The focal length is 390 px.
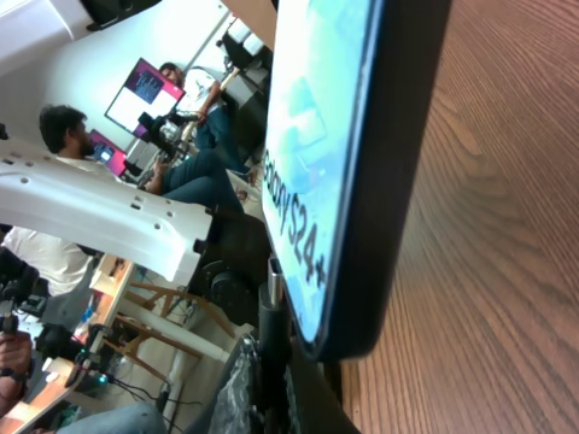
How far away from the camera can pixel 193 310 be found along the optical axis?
2.820m

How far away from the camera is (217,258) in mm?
340

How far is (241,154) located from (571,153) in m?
2.950

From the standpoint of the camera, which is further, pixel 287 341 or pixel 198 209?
pixel 198 209

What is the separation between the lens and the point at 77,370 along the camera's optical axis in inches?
46.19

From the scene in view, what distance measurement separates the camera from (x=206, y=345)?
2.127 metres

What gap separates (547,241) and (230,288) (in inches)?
9.94

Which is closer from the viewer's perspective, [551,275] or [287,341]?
[287,341]

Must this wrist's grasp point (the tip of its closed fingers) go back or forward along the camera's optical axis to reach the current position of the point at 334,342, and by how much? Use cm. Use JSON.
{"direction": "back", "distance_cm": 5.0}

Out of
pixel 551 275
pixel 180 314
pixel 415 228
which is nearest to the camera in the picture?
pixel 551 275

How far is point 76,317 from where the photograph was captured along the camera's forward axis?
1444 millimetres

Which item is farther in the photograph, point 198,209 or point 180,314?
point 180,314

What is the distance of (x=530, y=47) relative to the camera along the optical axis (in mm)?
434

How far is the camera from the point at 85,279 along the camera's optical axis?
5.459 feet

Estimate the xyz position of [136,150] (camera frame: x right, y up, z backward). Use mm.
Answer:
(-919, 403, -2334)

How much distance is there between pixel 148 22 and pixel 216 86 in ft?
2.439

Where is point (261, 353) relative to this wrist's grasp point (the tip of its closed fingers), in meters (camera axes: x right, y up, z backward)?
(-0.004, 0.006, 0.013)

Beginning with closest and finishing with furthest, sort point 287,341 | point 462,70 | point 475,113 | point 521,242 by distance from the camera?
point 287,341 → point 521,242 → point 475,113 → point 462,70

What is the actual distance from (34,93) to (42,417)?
291.6 centimetres

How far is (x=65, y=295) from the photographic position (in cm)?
169.5

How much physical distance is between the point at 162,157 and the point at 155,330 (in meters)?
0.977

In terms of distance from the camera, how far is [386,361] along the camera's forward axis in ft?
1.125

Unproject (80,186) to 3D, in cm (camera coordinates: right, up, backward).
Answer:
(-17.3, 2.5, -31.9)

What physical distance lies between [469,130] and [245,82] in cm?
324.5

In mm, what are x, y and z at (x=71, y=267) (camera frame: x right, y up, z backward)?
(-1175, -270, -2084)

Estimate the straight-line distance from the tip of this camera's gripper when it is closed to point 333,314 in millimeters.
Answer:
56

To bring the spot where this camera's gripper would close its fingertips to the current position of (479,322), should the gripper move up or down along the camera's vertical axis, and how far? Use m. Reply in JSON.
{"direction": "down", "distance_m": 0.046}
